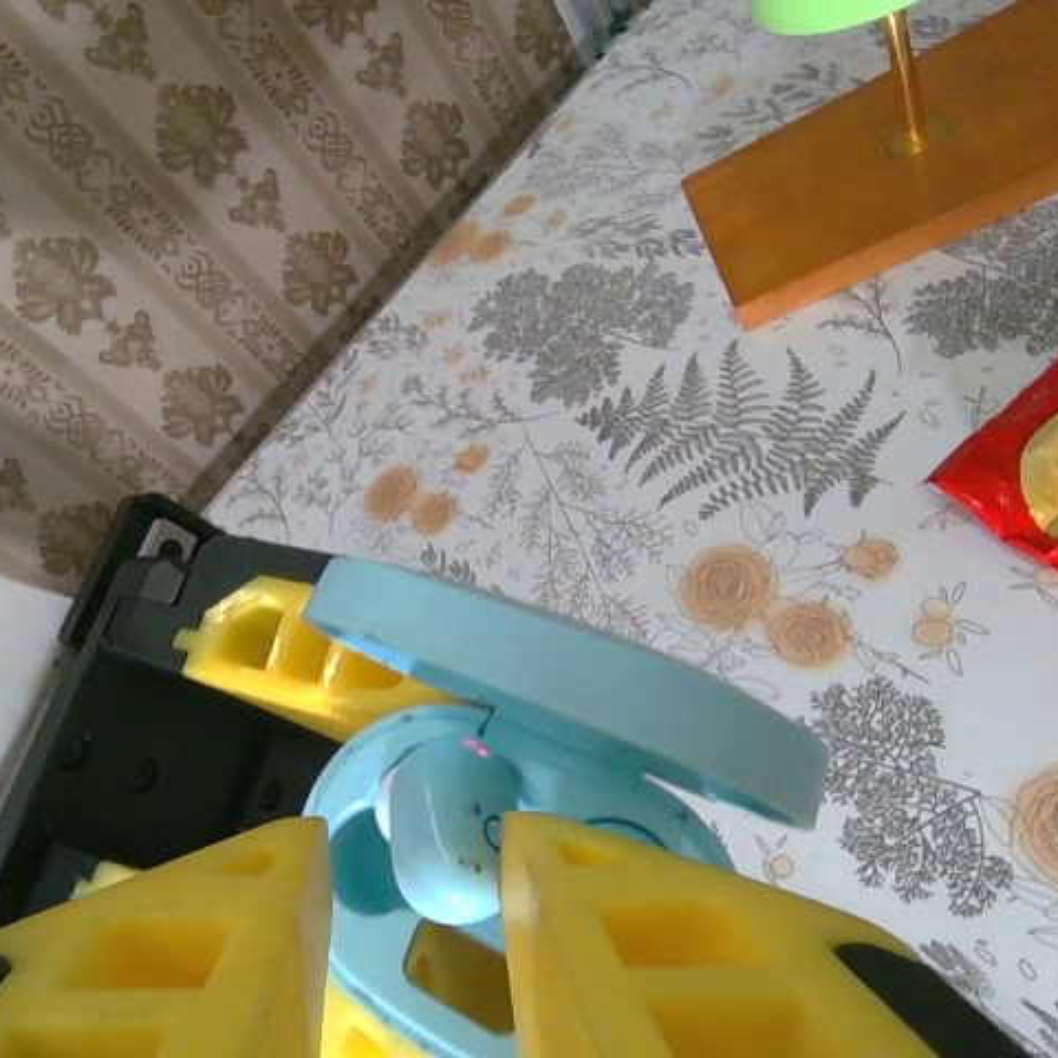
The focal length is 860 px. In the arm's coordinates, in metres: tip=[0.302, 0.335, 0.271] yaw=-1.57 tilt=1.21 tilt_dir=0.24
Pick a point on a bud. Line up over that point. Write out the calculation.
Bud: at (444, 845)
Going straight down, the gripper lands at: (447, 873)
Error right in the picture: about 0.000 m
Error up in the picture: about 0.003 m
Picture right, in the arm's axes = (cos(yaw), sin(yaw)) = (cos(-1.57), sin(-1.57)) = (0.001, -1.000)
Picture up, in the arm's axes = (-sin(yaw), cos(yaw)) = (1.000, 0.001)
Move = error right * picture right + error up * picture up = 0.000 * (0.001, -1.000) + 0.003 * (1.000, 0.001) = (0.003, 0.000) m
Goal = tip + move = (0.302, 0.335) + (0.003, 0.000) = (0.305, 0.335) m
Distance to move = sqrt(0.003^2 + 0.000^2) = 0.003 m
Already lined up (within 0.02 m)? 0.003 < 0.02, so yes
